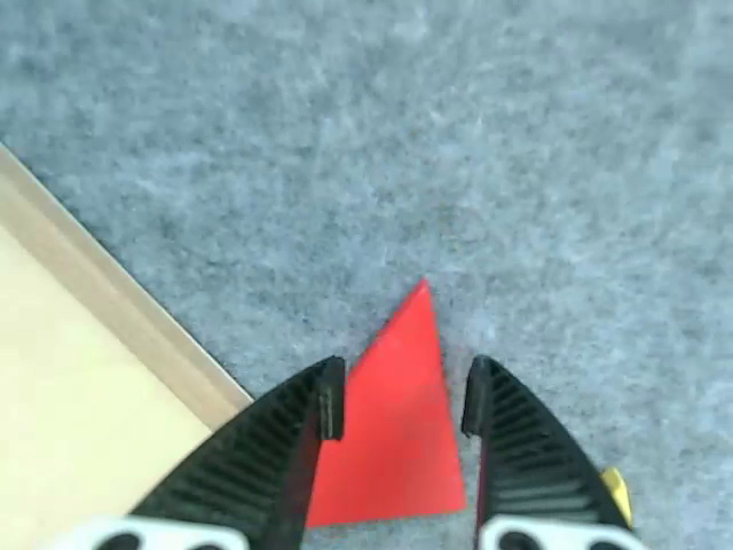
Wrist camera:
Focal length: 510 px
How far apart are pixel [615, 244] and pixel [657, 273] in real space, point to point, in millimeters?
14 millimeters.
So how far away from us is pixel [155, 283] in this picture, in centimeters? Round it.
14 centimeters.
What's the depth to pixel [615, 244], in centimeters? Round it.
13 centimeters.
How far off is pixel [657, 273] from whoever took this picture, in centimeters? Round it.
13 centimeters.
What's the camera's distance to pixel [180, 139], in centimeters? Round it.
12 centimeters.
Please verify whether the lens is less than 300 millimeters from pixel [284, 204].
Yes.
